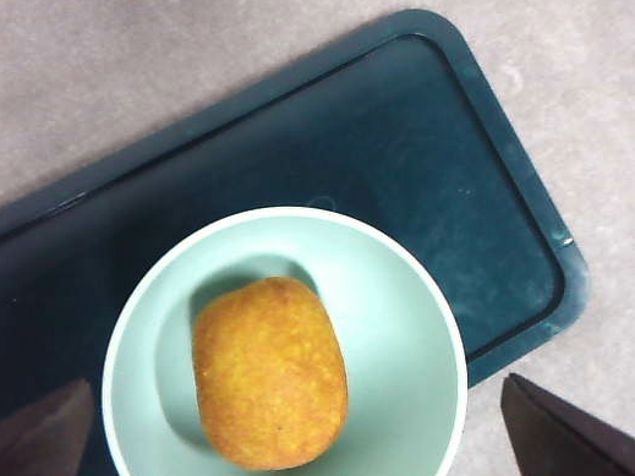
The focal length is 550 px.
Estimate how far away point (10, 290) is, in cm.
23.1
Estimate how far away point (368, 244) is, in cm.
20.0
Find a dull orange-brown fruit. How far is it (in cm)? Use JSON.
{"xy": [268, 375], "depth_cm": 19.6}
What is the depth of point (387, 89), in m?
0.255
